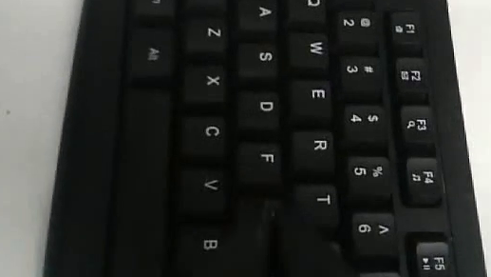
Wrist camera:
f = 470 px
the key seen at 151,48 offset left or right of the gripper: left 4 cm
delta to the keyboard seen at 261,59 (gripper frame): left 0 cm, up 4 cm, forward 7 cm
forward gap from the gripper tips along the gripper's pointing direction to the key seen at 151,48: 7 cm
